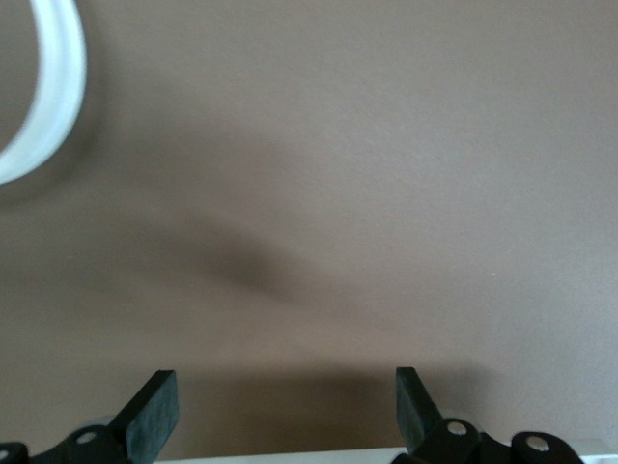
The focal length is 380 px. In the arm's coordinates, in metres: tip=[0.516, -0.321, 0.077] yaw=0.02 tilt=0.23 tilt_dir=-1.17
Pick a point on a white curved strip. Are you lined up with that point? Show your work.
White curved strip: pixel (61, 82)
Going straight down, the gripper lands at: (284, 292)
Error right in the image ≈ -0.106 m
Error up in the image ≈ 0.128 m
Image right, in the arm's axes = (cos(yaw), sin(yaw)) = (cos(0.02), sin(0.02)) = (1.000, 0.020)
Image up, in the arm's axes = (-sin(yaw), cos(yaw)) = (-0.020, 1.000)
Move = error right * image right + error up * image up = -0.106 * (1.000, 0.020) + 0.128 * (-0.020, 1.000) = (-0.109, 0.126) m
Target = tip + move = (0.516, -0.321) + (-0.109, 0.126) = (0.407, -0.195) m
Distance to move = sqrt((-0.109)^2 + 0.126^2) = 0.167 m
Lined up (within 0.02 m)? 0.167 >= 0.02, so no
